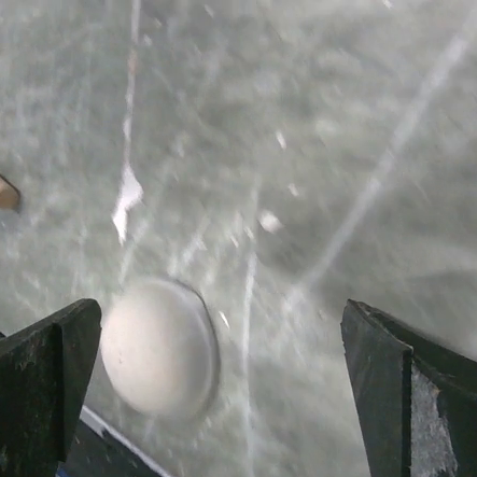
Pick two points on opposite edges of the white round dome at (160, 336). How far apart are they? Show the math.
Real size ≈ 6.4 cm
Endpoints: (160, 277), (160, 417)
Size in pixels = 417 - 277 = 140 px
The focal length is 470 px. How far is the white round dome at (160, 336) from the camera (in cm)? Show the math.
Distance = focal length * real size / size in pixels = 470 * 6.4 / 140 = 21.5 cm
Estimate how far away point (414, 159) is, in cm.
13.4
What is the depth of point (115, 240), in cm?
23.0
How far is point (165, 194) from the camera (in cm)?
20.2
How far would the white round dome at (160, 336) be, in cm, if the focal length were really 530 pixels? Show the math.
Distance = focal length * real size / size in pixels = 530 * 6.4 / 140 = 24.2 cm
